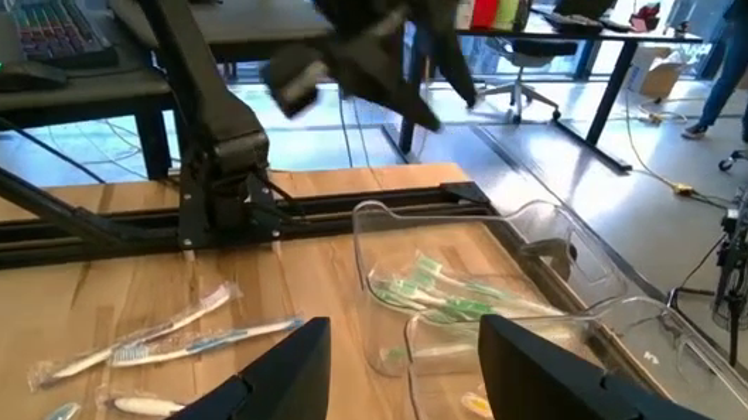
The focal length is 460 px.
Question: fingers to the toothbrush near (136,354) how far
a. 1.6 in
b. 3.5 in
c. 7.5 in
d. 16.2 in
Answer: d

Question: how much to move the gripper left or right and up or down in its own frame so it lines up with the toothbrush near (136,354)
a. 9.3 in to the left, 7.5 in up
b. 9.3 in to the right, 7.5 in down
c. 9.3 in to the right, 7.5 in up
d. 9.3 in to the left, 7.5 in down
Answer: d

